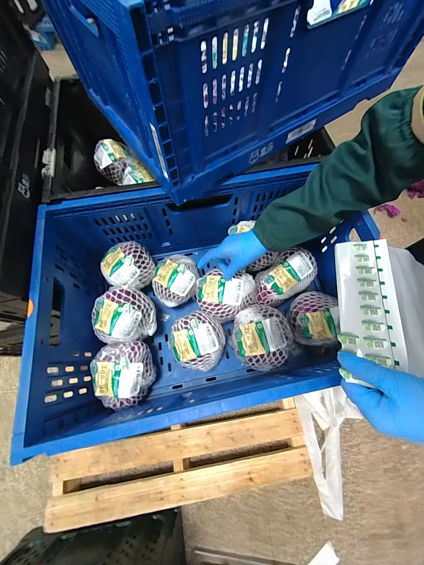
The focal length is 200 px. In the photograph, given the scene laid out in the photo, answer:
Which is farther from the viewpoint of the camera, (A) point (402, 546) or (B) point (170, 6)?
(A) point (402, 546)

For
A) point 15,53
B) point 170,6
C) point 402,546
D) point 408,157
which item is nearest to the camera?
point 170,6

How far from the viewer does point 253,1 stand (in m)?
0.218

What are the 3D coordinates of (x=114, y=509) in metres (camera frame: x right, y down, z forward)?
(-0.356, 0.832, 0.719)

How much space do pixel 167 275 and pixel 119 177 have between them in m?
0.392

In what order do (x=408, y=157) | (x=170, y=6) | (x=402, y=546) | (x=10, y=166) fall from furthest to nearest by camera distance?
(x=402, y=546) > (x=10, y=166) > (x=408, y=157) > (x=170, y=6)

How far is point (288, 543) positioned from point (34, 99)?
1.610m

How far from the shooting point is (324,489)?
757 millimetres

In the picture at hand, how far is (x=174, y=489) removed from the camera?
28.79 inches

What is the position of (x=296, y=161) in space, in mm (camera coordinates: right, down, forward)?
(175, -247, 421)

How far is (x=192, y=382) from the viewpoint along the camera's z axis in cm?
47.5

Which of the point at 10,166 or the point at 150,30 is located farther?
the point at 10,166

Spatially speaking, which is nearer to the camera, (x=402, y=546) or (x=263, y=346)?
(x=263, y=346)

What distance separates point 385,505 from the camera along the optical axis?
0.767 m

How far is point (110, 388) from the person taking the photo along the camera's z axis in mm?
372

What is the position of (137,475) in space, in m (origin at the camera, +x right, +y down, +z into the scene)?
(-0.293, 0.762, 0.776)

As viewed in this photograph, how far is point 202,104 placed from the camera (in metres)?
0.278

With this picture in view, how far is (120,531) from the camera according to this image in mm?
691

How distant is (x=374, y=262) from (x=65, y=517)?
4.080 ft

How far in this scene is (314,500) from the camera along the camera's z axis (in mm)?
783

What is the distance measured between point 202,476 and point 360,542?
2.153 feet

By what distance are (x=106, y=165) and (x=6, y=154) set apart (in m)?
0.264

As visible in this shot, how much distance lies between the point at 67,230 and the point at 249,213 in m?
0.404
